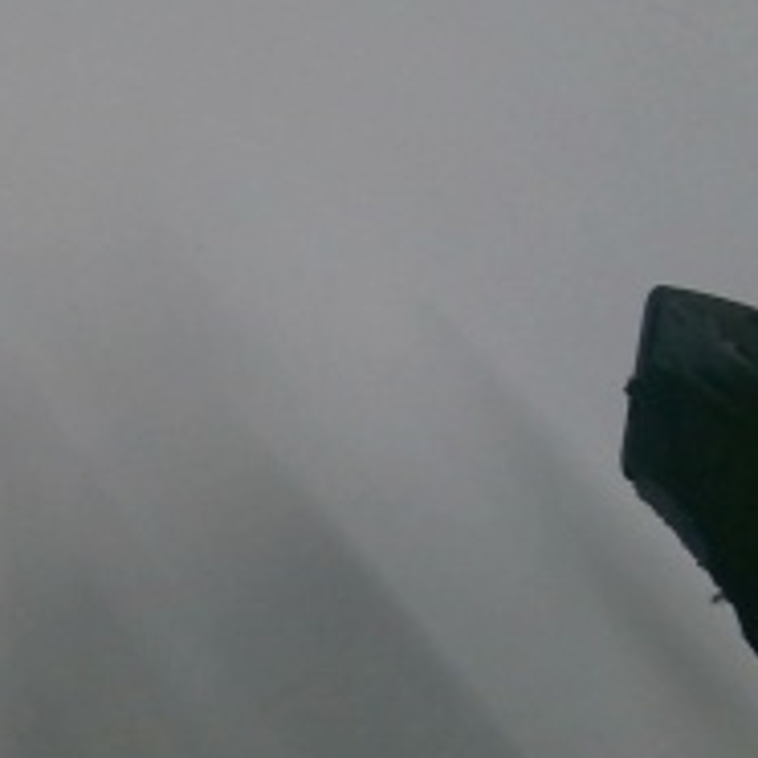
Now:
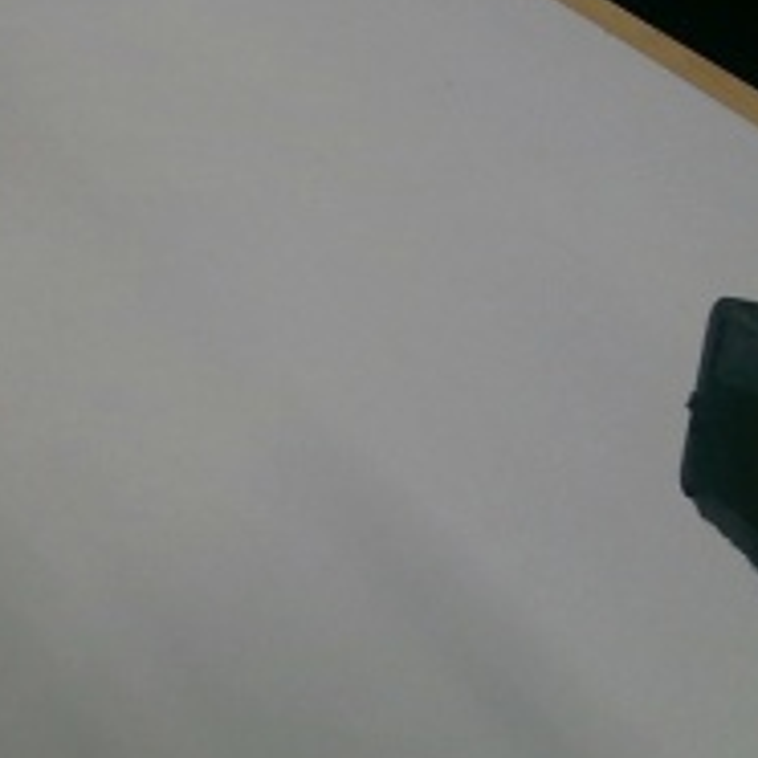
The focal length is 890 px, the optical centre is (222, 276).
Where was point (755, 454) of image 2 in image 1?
on the gripper
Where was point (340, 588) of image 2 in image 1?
[403, 406]
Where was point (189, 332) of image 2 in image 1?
[227, 107]
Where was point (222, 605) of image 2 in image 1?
[257, 420]
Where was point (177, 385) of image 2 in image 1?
[210, 167]
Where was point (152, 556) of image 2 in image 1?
[173, 362]
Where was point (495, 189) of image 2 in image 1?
out of view
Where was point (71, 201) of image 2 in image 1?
out of view
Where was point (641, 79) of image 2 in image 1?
out of view
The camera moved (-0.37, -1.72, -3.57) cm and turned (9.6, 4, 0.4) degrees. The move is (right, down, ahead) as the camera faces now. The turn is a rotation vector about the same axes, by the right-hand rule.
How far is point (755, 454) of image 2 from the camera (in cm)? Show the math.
In image 1: it moves with the camera, so can't triangulate
Estimated depth: about 7.8 cm
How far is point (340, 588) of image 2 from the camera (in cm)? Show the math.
In image 1: (403, 406)
Lens distortion: small
Without the rotation = (403, 406) rotated by (-9.6, -4, -0.4) degrees = (346, 560)
Disparity in y = 560 - 588 = -28 px
Pixels from centre = 560 - 276 = 284 px
Depth = (focal length * move down - pixels from centre * move ahead) / disparity = (890 * (-1.72) - 284 * (-3.57)) / (-28) = (-1530.8 - (-1013.88)) / (-28) = -516.92 / (-28) = 18.5 cm
